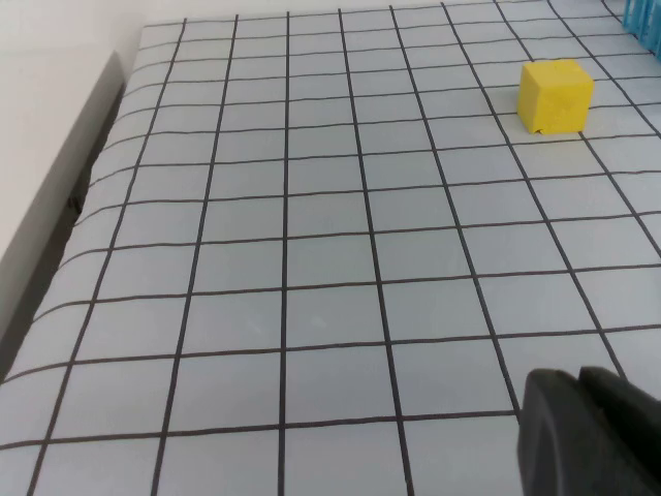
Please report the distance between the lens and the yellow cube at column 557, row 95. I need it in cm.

42.8 cm

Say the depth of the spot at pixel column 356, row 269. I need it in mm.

350 mm

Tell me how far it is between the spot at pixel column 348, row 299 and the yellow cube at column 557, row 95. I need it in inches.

8.5 in

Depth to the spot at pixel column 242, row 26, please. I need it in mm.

636 mm

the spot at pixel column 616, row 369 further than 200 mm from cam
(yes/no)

Yes

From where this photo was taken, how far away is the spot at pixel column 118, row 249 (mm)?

373 mm

